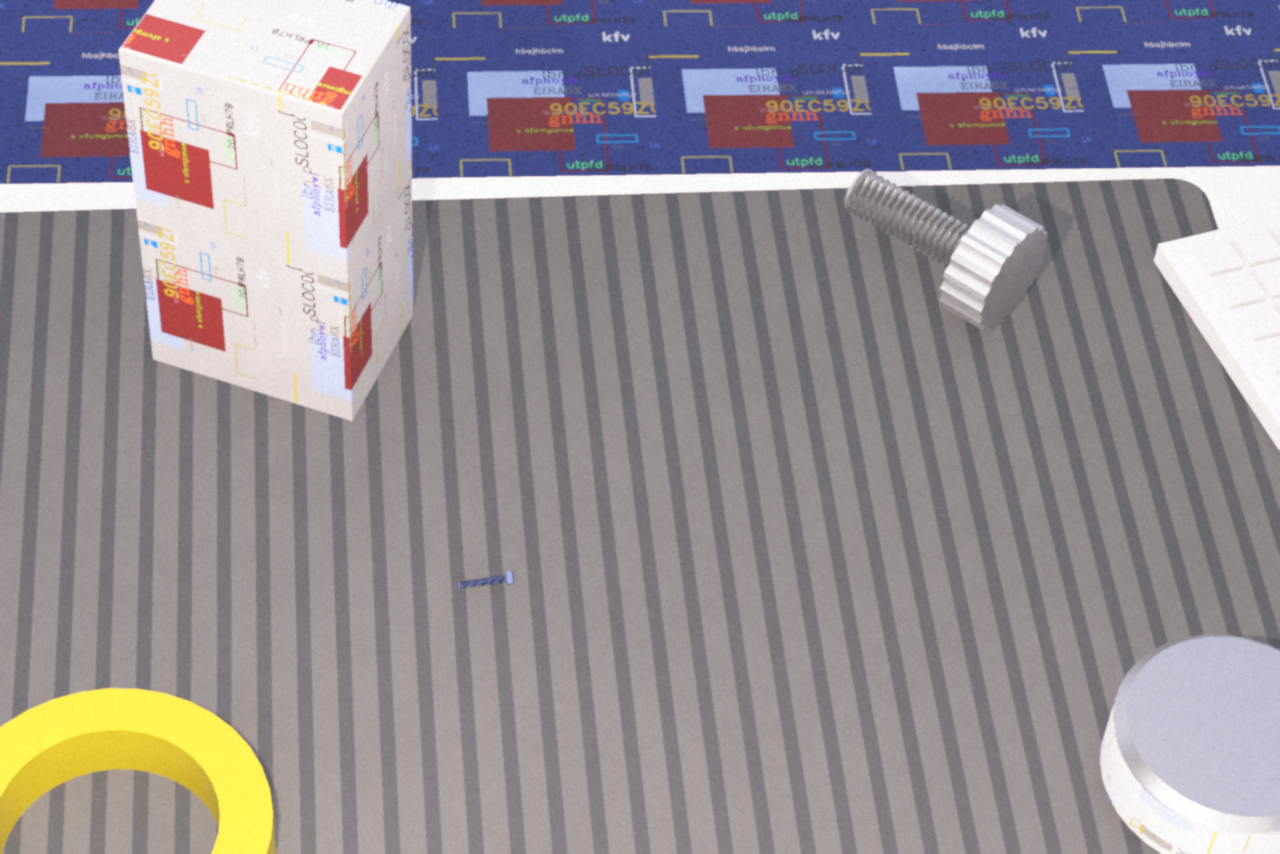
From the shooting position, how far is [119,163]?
227.2 centimetres

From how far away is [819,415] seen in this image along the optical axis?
3.723 ft

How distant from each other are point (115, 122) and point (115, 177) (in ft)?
0.208

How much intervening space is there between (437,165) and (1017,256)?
119.5 cm

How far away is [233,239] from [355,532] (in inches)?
4.71

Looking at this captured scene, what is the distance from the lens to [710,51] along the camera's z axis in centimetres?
239.7

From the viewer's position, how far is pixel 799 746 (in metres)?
1.030

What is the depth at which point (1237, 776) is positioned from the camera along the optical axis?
989 mm

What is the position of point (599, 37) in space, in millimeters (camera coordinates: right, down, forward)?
(-34, -327, 2401)

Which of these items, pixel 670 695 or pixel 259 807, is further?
pixel 670 695

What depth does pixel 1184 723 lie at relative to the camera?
3.288ft

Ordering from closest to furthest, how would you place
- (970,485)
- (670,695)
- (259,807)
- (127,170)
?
1. (259,807)
2. (670,695)
3. (970,485)
4. (127,170)

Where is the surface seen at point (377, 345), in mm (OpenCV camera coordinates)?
(-103, -32, 1121)

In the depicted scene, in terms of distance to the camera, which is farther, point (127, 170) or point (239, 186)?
point (127, 170)

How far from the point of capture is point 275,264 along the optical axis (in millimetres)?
1067

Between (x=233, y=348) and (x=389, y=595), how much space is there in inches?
4.84

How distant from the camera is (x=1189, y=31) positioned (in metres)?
2.446
